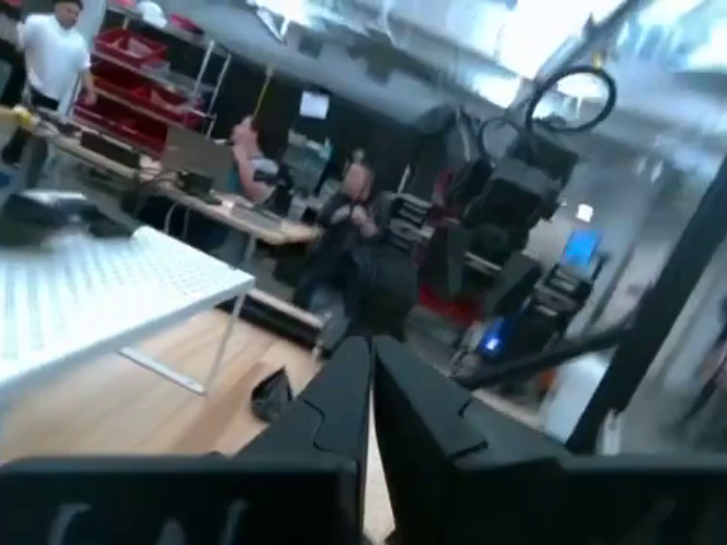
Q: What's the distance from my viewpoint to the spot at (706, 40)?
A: 3.13 m.
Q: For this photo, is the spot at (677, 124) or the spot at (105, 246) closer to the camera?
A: The spot at (105, 246).
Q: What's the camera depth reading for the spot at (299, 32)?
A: 3.51 m.
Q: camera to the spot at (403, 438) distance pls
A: 0.08 m.
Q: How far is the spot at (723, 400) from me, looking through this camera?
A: 3.41 m.
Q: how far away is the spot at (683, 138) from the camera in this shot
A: 3.44 m.
